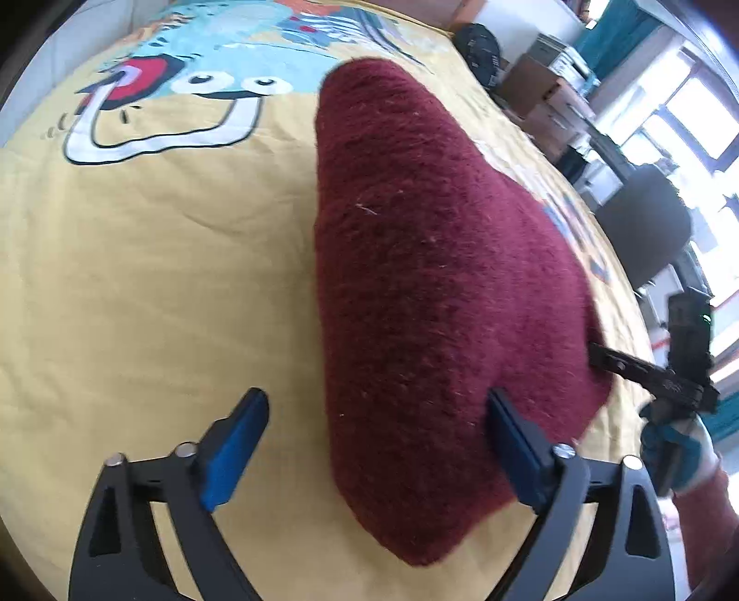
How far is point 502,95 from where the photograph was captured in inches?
55.58

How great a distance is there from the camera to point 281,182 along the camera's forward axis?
21.1 centimetres

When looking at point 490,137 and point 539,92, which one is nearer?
point 490,137

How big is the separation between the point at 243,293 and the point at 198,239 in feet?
0.178

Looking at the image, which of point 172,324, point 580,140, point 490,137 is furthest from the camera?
point 580,140

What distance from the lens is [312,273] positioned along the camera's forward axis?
0.607ft

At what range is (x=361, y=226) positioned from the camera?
109mm

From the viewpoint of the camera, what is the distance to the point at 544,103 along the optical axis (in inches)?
44.23

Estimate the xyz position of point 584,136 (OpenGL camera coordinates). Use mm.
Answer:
(1453, 1162, -1246)

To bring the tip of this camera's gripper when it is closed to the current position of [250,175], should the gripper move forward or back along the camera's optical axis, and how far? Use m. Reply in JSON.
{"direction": "forward", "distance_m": 0.073}

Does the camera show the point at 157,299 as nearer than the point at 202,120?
Yes

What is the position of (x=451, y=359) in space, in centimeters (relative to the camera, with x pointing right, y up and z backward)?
(2.8, -1.9, -9.6)

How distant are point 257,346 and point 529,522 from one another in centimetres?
25.4

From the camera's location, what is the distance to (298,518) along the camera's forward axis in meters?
0.117

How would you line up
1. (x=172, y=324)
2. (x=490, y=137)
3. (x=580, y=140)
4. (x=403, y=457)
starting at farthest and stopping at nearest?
(x=580, y=140) → (x=490, y=137) → (x=172, y=324) → (x=403, y=457)

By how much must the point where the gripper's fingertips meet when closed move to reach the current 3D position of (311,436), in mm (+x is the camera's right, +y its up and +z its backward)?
(-32, -35, -10)

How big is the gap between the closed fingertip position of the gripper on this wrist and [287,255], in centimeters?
10.4

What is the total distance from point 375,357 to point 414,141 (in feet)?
0.308

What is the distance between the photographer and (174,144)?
0.189 meters

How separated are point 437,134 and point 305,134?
20.2 centimetres

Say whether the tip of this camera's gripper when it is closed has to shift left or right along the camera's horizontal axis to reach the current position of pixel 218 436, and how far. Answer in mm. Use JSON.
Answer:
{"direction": "left", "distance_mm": 48}

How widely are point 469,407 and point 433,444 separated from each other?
0.064 feet

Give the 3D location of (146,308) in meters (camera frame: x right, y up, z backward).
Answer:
(-0.135, -0.001, -0.131)

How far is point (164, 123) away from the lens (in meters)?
0.195

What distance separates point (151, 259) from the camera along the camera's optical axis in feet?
0.470

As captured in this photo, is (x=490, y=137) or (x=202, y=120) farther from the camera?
(x=490, y=137)

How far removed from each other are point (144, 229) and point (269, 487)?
187mm
